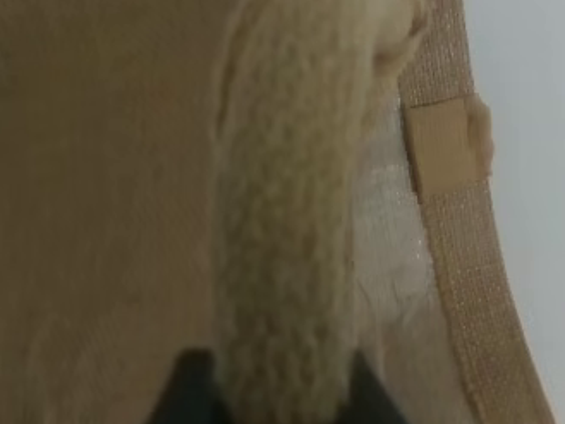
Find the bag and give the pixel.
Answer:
(60, 199)

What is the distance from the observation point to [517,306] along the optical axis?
393 mm

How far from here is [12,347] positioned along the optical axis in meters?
0.384

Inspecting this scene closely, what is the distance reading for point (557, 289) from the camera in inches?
15.63

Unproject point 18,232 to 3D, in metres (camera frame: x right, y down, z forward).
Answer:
(-0.098, 0.008, 0.384)

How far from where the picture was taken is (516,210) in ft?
1.308

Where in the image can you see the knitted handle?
(311, 199)

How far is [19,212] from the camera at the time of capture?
384 millimetres

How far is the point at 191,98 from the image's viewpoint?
371 mm

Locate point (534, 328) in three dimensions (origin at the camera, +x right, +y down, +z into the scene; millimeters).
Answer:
(93, 43, 394)

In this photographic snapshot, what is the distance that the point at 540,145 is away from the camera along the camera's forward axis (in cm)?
40.6

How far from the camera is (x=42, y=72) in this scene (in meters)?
0.383
